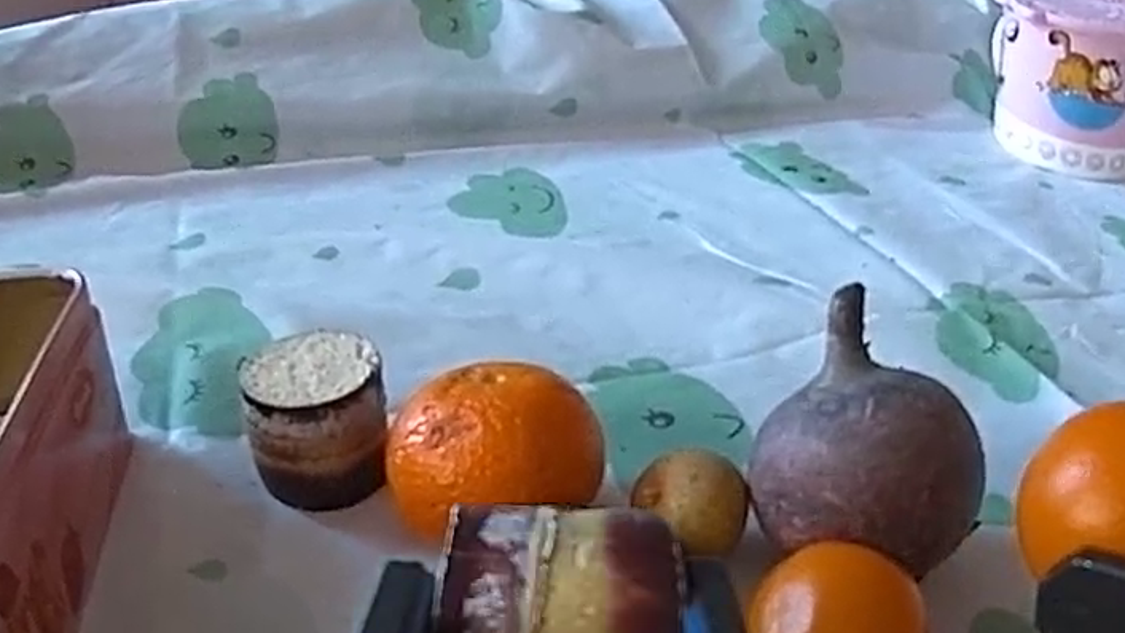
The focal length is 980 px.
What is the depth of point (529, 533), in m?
0.12
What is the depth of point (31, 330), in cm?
22.5
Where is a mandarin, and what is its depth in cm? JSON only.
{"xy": [494, 450], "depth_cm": 19.2}
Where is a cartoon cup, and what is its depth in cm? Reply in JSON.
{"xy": [1084, 91], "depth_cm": 41.0}
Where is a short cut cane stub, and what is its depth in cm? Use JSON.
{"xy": [314, 418], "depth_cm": 20.9}
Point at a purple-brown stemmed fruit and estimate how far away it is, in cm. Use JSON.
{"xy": [869, 466], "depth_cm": 17.6}
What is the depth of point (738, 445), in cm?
24.3
